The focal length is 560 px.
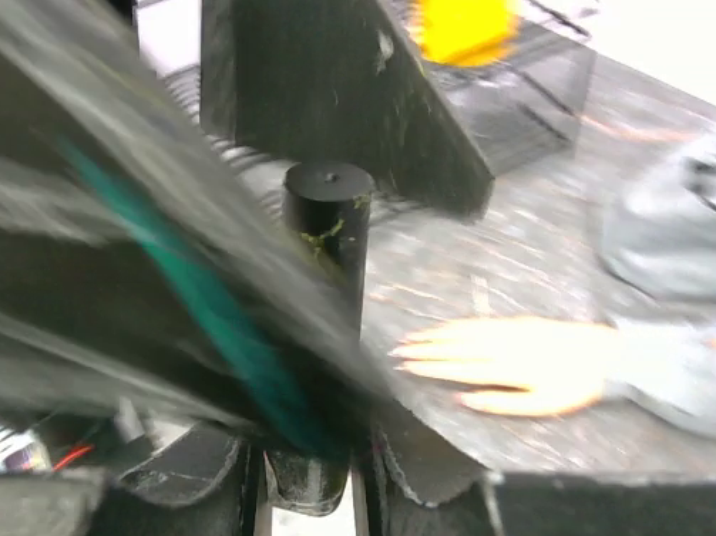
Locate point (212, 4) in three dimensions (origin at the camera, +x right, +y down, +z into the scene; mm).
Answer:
(-35, -63, 133)

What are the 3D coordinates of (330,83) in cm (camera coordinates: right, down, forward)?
(-0.6, -4.3, 13.2)

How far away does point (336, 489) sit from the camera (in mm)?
107

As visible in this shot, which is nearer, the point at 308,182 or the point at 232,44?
the point at 308,182

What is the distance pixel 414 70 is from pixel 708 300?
477 millimetres

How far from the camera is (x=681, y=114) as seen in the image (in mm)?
662

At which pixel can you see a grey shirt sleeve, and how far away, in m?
[693,243], 0.474 m

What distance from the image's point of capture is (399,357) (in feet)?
1.627

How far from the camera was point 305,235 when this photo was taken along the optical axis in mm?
91

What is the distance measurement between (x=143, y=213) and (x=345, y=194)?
3.7 cm

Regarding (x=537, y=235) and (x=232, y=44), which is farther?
(x=537, y=235)

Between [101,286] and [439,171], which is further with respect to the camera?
[439,171]

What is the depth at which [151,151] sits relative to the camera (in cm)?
5.3

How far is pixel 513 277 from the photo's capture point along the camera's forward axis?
1.772ft

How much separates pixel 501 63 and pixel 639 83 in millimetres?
267

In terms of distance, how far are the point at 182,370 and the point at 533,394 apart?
0.416 m

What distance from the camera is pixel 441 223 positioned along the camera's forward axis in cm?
59.4

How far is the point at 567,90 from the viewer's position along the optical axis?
2.350 ft
